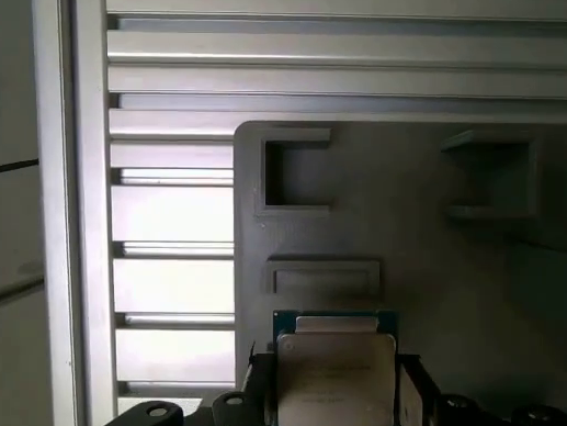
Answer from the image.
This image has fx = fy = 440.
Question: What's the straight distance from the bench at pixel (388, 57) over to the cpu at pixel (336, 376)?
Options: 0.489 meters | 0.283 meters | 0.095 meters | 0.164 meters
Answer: 0.164 meters

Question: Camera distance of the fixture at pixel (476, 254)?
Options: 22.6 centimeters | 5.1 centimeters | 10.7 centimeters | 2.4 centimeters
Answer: 22.6 centimeters

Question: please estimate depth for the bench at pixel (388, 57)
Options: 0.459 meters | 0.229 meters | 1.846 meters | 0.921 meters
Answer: 0.229 meters

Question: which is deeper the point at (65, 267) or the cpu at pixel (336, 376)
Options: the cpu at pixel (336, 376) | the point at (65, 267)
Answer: the point at (65, 267)

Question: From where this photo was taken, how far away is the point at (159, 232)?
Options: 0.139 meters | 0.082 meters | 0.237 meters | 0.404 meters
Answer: 0.237 meters

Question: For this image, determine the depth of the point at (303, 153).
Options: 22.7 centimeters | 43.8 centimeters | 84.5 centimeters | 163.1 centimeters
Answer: 22.7 centimeters

